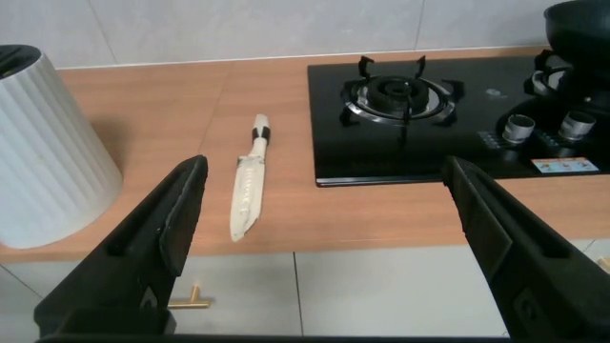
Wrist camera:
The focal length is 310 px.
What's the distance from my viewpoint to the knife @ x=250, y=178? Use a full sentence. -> Looking through the camera, the knife @ x=250, y=178 is about 45.3 centimetres away.
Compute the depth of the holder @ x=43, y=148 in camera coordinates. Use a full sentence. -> The distance between the lens and the holder @ x=43, y=148 is 33.8 centimetres.
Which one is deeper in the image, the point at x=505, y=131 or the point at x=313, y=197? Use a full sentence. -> Of the point at x=313, y=197 and the point at x=505, y=131, the more distant from the viewpoint is the point at x=505, y=131.
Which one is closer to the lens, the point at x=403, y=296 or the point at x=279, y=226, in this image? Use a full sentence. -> Of the point at x=279, y=226 and the point at x=403, y=296, the one nearer the lens is the point at x=279, y=226.
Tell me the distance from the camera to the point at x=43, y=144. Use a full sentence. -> The point at x=43, y=144 is at a depth of 33.8 centimetres.
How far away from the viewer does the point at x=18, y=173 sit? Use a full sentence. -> The point at x=18, y=173 has a depth from the camera of 32.8 centimetres.
